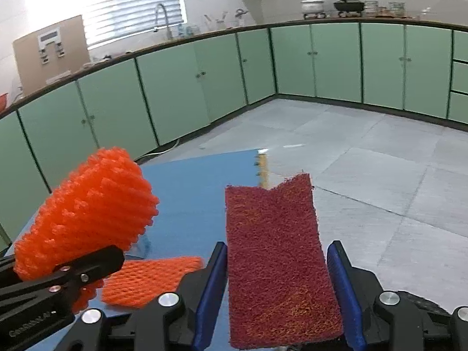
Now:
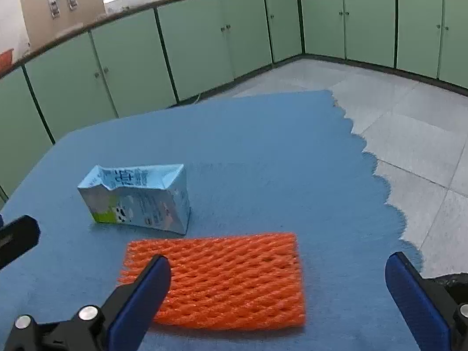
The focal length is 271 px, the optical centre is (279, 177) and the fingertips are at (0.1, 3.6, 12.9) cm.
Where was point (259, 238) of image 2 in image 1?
[180, 260]
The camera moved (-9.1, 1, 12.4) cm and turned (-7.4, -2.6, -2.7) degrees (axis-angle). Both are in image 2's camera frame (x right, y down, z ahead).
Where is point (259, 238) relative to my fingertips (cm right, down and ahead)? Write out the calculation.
Match in image 1: (180, 260)
Lens distortion: too large to triangulate
Depth by eye: about 18.4 cm
Right of the camera = (x - centre x) * depth / focal length = (259 - 279) * 18.4 / 271 = -1.4 cm
Down from the camera = (y - centre y) * depth / focal length = (238 - 177) * 18.4 / 271 = 4.1 cm
Offset = (right, down, depth) - fingertips = (-1.4, 4.1, 18.4) - (0.1, 3.6, 12.9) = (-1.5, 0.5, 5.5) cm
Would the fingertips close on that exact spot? no
